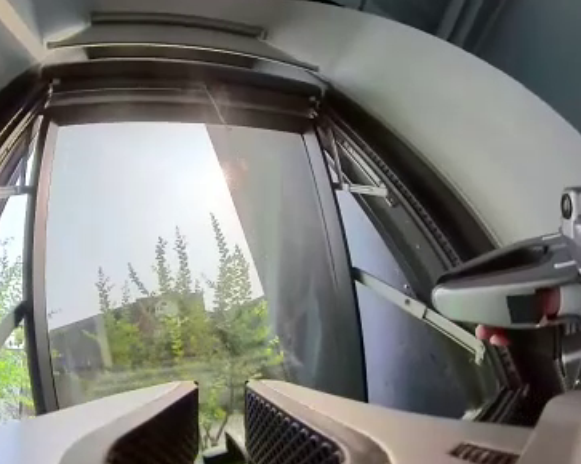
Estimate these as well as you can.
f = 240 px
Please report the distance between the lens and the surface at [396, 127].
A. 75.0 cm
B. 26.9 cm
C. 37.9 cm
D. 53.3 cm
D.
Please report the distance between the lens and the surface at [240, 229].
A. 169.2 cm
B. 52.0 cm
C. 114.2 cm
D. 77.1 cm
B.
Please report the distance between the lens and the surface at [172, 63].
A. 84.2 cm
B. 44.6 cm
B.
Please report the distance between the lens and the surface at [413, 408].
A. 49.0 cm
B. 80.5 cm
A.
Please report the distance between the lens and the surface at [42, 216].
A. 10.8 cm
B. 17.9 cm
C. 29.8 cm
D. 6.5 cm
C.
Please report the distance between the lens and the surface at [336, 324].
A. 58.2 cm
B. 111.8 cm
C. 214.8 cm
A.
